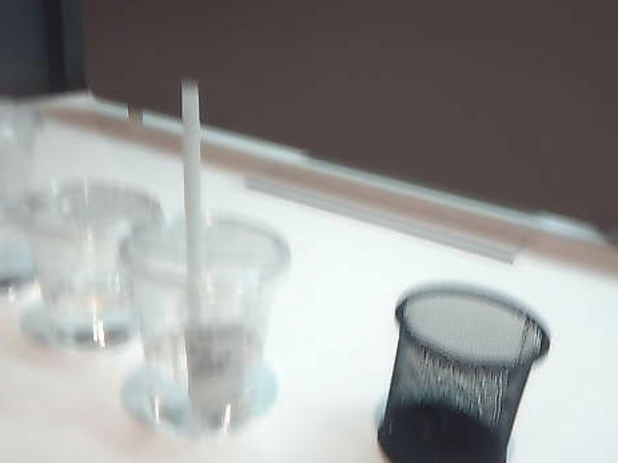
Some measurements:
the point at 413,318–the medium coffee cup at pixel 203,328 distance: 12.1 cm
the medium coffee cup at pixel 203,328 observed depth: 33.7 cm
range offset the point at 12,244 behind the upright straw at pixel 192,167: 15.2 cm
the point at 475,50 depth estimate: 75.3 cm
